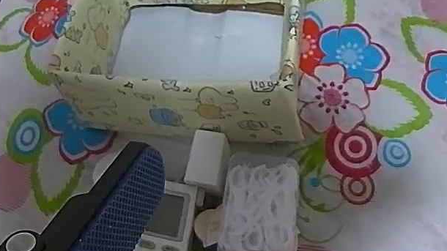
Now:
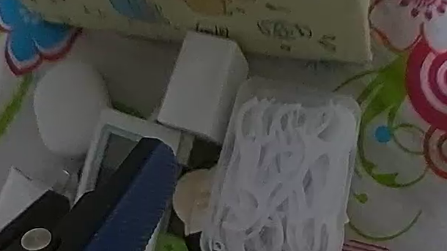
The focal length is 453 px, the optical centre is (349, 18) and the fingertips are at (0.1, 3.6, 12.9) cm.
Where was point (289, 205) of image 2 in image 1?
[264, 219]
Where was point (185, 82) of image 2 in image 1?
[197, 159]
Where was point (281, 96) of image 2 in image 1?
[253, 162]
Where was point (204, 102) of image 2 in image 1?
[210, 169]
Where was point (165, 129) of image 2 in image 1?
[188, 186]
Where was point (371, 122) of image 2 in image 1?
[307, 176]
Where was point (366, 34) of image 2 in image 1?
[298, 125]
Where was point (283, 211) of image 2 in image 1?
[261, 222]
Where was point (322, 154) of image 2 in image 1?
[279, 190]
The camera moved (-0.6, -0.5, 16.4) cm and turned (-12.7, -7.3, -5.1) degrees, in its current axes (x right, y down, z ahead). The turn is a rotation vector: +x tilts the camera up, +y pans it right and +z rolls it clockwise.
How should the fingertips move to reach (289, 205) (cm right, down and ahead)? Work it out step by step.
In image 1: (264, 219)
Lens distortion: too large to triangulate
Estimated depth ~ 17.4 cm
Right of the camera ~ -2.5 cm
Down from the camera ~ 7.7 cm
From the fingertips = (right, down, depth) - fingertips = (-2.5, 7.7, 17.4) - (0.1, 3.6, 12.9) = (-2.6, 4.1, 4.5) cm
Is that point where the fingertips would close? no
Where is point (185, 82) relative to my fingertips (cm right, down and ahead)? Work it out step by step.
In image 1: (197, 159)
Lens distortion: too large to triangulate
Estimated depth ~ 19.2 cm
Right of the camera ~ -7.4 cm
Down from the camera ~ 2.9 cm
From the fingertips = (right, down, depth) - fingertips = (-7.4, 2.9, 19.2) - (0.1, 3.6, 12.9) = (-7.5, -0.7, 6.3) cm
Is that point where the fingertips would close? no
